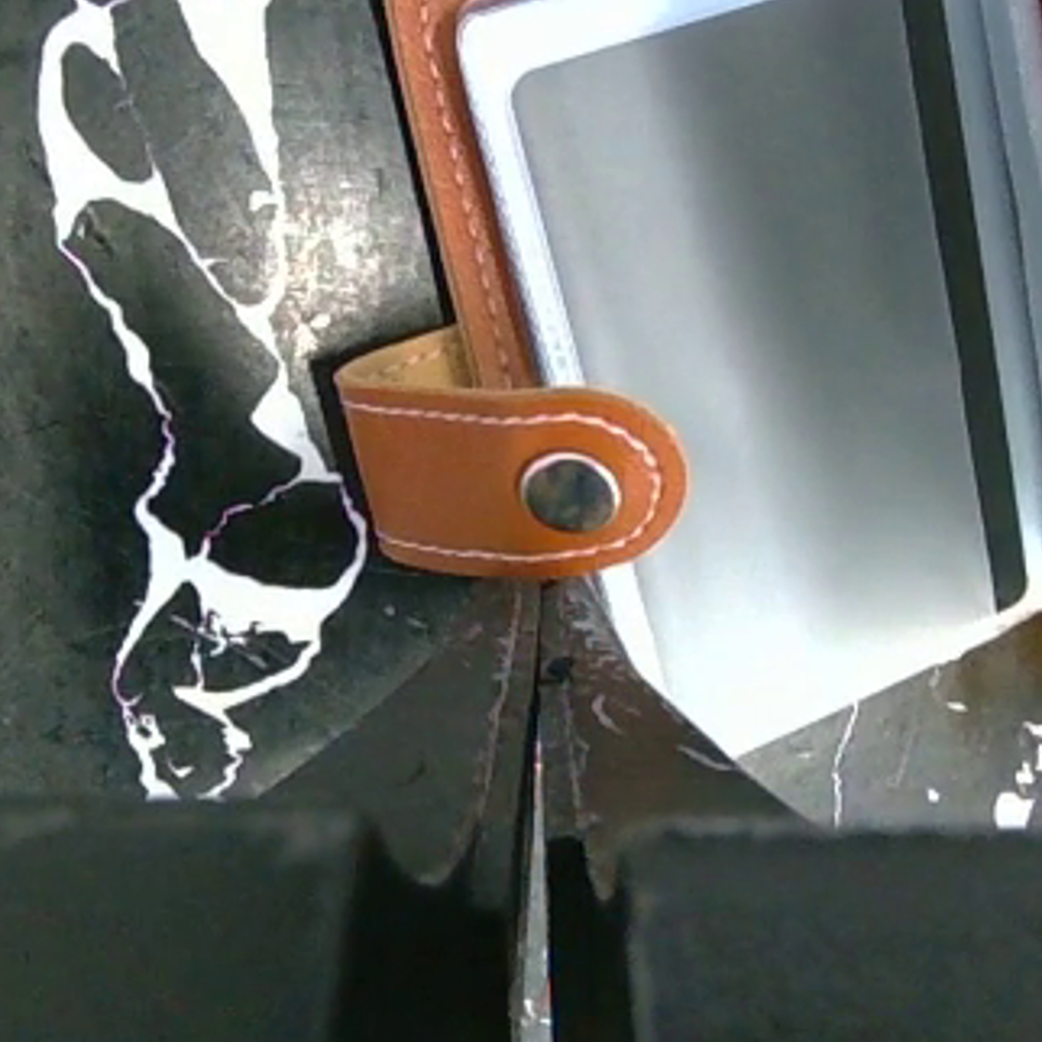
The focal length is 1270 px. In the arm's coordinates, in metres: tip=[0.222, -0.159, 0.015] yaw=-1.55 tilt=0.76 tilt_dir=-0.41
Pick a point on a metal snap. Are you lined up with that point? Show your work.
Metal snap: pixel (571, 493)
Where the gripper would land, going straight down: (513, 578)
Error right in the image ≈ -0.003 m
Error up in the image ≈ 0.017 m
Image right, in the arm's axes = (cos(yaw), sin(yaw)) = (cos(-1.55), sin(-1.55)) = (0.021, -1.000)
Image up, in the arm's axes = (-sin(yaw), cos(yaw)) = (1.000, 0.021)
Move = error right × image right + error up × image up = -0.003 × (0.021, -1.000) + 0.017 × (1.000, 0.021) = (0.017, 0.003) m
Target = tip + move = (0.222, -0.159) + (0.017, 0.003) = (0.239, -0.156) m
Length of the move = √(0.017² + 0.003²) = 0.017 m
Lined up (within 0.02 m)? 0.017 < 0.02, so yes
